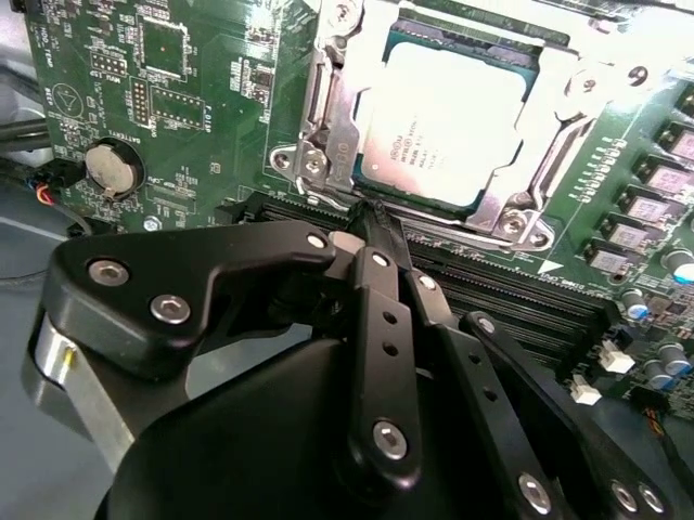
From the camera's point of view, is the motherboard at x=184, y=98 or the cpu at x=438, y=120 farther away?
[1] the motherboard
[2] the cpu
[1]
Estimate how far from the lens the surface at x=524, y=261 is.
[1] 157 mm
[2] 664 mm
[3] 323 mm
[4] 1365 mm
[1]
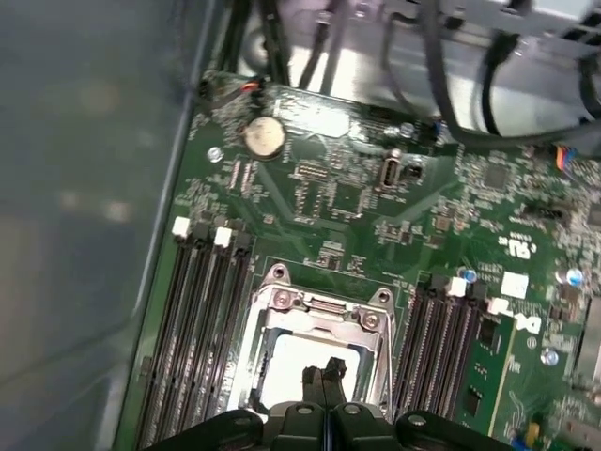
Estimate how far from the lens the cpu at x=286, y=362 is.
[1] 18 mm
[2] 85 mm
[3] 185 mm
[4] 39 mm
[3]
